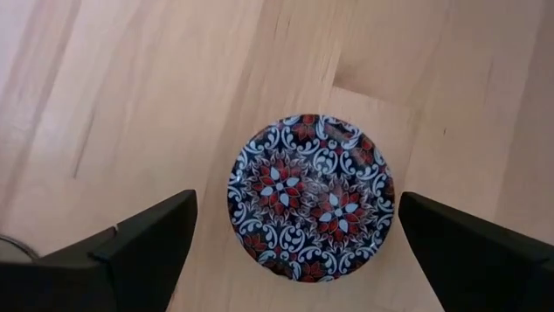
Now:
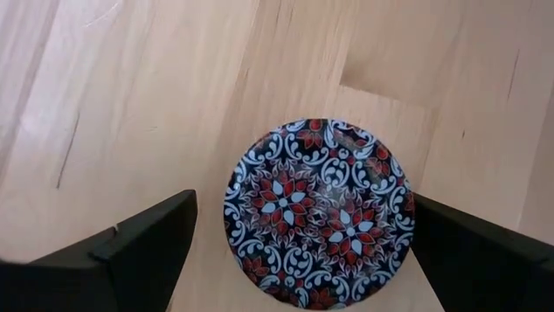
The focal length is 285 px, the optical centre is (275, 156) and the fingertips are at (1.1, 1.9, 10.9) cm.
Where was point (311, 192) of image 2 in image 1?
[304, 178]
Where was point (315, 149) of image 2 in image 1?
[307, 140]
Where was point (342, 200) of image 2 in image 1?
[331, 185]
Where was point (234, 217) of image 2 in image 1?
[237, 199]
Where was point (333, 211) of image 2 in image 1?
[323, 195]
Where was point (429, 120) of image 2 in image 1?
[413, 119]
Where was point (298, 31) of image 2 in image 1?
[295, 37]
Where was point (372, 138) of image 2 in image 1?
[358, 131]
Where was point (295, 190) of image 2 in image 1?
[290, 176]
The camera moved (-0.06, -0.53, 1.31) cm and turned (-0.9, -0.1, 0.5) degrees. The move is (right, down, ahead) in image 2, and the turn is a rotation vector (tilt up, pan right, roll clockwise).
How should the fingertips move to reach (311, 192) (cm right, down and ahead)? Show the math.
In image 1: (304, 178)
Lens distortion: small
Without the rotation = (304, 178) rotated by (0.9, 0.1, -0.5) degrees = (305, 173)
Disparity in y = 173 - 192 = -19 px
Pixels from centre = 173 - 156 = 17 px
Depth = (focal length * move down - pixels from centre * move ahead) / disparity = (285 * (-0.53) - 17 * 1.31) / (-19) = (-151.05 - 22.27) / (-19) = -173.32 / (-19) = 9.1 cm
Right of the camera = (x - centre x) * depth / focal length = (311 - 275) * 9.1 / 285 = 1.1 cm
Down from the camera = (y - centre y) * depth / focal length = (192 - 156) * 9.1 / 285 = 1.1 cm
Offset = (right, down, depth) - fingertips = (1.1, 1.1, 9.1) - (1.1, 1.9, 10.9) = (0.0, -0.8, -1.8) cm
If I closed now, would that point be between the fingertips? maybe
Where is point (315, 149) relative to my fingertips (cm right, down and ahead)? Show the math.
In image 1: (307, 140)
Lens distortion: small
Without the rotation = (307, 140) rotated by (0.9, 0.1, -0.5) degrees = (307, 135)
Disparity in y = 135 - 149 = -14 px
Pixels from centre = 135 - 156 = -21 px
Depth = (focal length * move down - pixels from centre * move ahead) / disparity = (285 * (-0.53) - (-21) * 1.31) / (-14) = (-151.05 - (-27.51)) / (-14) = -123.54 / (-14) = 8.8 cm
Right of the camera = (x - centre x) * depth / focal length = (315 - 275) * 8.8 / 285 = 1.2 cm
Down from the camera = (y - centre y) * depth / focal length = (149 - 156) * 8.8 / 285 = -0.2 cm
Offset = (right, down, depth) - fingertips = (1.2, -0.2, 8.8) - (1.1, 1.9, 10.9) = (0.1, -2.1, -2.1) cm
If I closed now, would that point be between the fingertips? no
